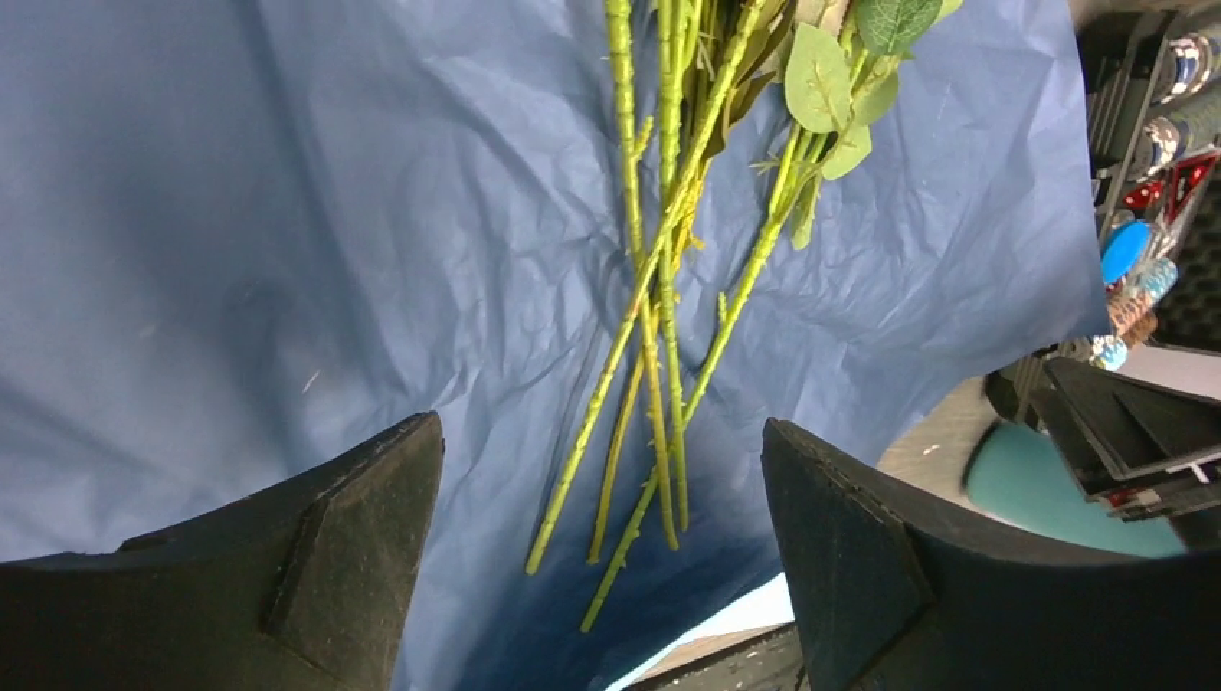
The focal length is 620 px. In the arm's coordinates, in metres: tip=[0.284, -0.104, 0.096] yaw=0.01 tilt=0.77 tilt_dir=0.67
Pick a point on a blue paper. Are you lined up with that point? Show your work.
Blue paper: at (311, 238)
Spot straight below the gripper: (451, 321)
Error right in the picture ≈ -0.038 m
Error up in the picture ≈ 0.034 m
Picture right, in the arm's axes = (cos(yaw), sin(yaw)) = (cos(0.01), sin(0.01)) = (1.000, 0.010)
Picture up, in the arm's axes = (-sin(yaw), cos(yaw)) = (-0.010, 1.000)
Move = error right * picture right + error up * picture up = -0.038 * (1.000, 0.010) + 0.034 * (-0.010, 1.000) = (-0.038, 0.034) m
Goal = tip + move = (0.284, -0.104) + (-0.038, 0.034) = (0.246, -0.070) m
Distance to move = sqrt((-0.038)^2 + 0.034^2) = 0.051 m
Lined up (within 0.02 m)? 0.051 >= 0.02, so no
